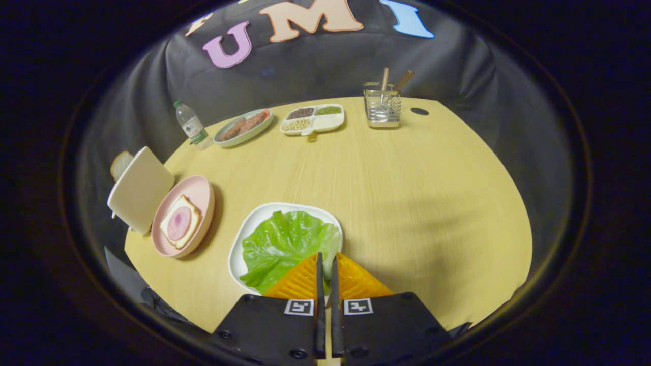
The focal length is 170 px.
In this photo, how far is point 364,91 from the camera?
32.2 cm

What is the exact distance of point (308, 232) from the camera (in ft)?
0.575

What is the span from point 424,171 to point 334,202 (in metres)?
0.167

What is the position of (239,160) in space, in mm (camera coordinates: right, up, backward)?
(-217, 81, -355)

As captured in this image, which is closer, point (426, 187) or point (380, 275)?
point (380, 275)

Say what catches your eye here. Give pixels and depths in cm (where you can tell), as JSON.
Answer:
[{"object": "clear plastic bottle", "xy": [191, 124]}, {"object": "white oval tray", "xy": [243, 236]}, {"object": "round pink plate", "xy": [203, 195], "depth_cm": 27.3}, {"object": "wire utensil holder", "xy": [382, 105]}]

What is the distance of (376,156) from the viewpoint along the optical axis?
295 mm

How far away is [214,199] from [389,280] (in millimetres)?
315

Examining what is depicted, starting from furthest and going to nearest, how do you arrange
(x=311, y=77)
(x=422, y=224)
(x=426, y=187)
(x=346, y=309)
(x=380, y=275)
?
(x=311, y=77) > (x=426, y=187) > (x=422, y=224) > (x=380, y=275) > (x=346, y=309)

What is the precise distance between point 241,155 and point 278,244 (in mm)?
308

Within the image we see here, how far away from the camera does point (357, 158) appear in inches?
11.75

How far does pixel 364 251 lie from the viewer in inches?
7.06

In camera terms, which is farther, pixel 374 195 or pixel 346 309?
pixel 374 195

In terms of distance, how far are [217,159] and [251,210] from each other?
10.43 inches

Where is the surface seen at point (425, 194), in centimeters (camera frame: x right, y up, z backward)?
(14.5, -0.8, -22.3)

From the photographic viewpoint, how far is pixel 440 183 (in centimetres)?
23.3

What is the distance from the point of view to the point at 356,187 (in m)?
0.249

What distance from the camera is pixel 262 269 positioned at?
147 mm
